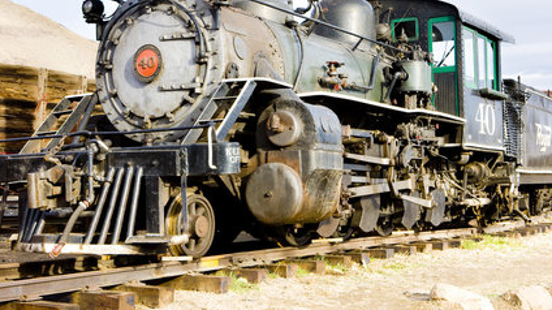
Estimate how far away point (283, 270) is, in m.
6.13
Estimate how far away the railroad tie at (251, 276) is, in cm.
581.6
